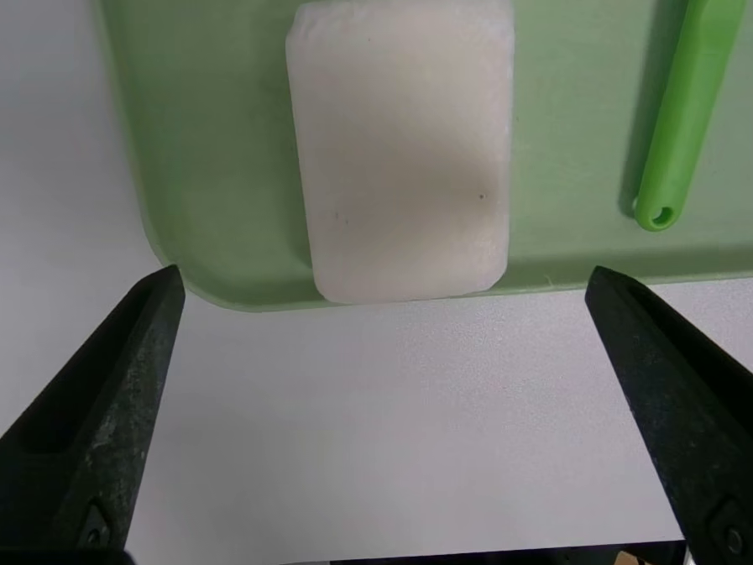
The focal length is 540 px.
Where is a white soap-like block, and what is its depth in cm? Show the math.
Pixel: (400, 64)
Opposite edges: (298, 151), (509, 151)
Size in the image = 509 - 298 = 211 px
True size ≈ 5.9 cm
Depth = focal length × true size / size in the image = 540 × 5.9 / 211 = 15.1 cm
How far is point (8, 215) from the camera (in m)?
0.19
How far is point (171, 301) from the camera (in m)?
0.12
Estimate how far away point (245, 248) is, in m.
0.19
